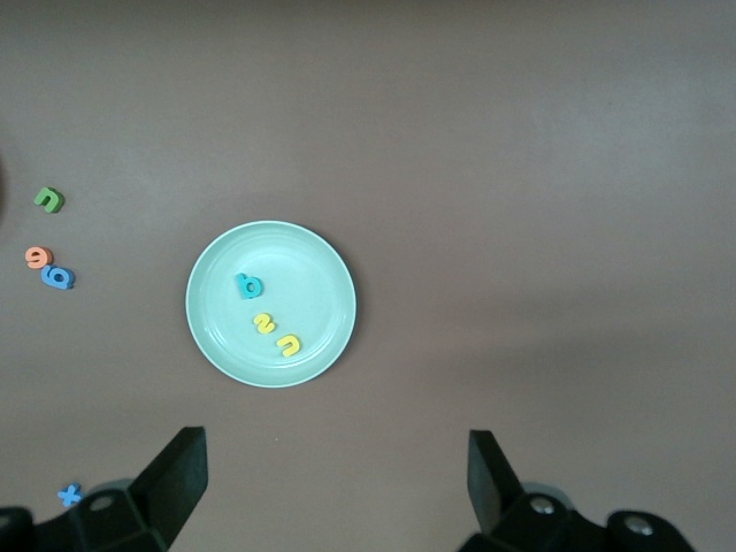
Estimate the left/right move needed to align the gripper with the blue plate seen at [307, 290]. 6.2 cm left
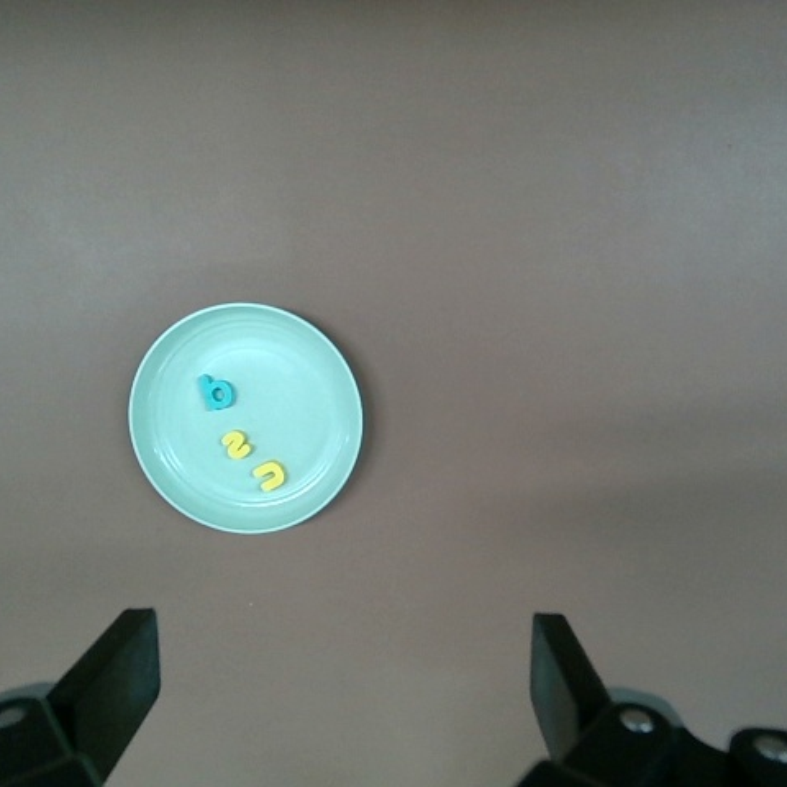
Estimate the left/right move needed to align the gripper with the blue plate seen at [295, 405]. 7.0 cm left
